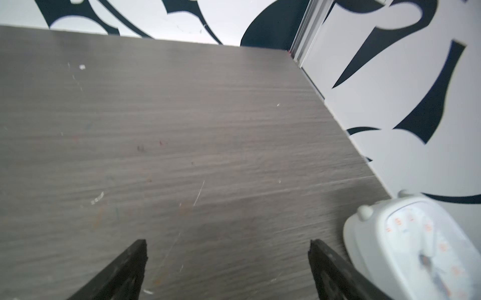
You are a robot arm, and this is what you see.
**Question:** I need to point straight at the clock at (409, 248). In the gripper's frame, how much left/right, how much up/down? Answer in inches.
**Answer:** In the gripper's frame, pointing the fingers straight at the clock at (409, 248) calls for a shift of 5.9 in right and 1.6 in down.

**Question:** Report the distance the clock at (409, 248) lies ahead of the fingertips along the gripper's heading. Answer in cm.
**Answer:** About 2.7 cm along the axis.

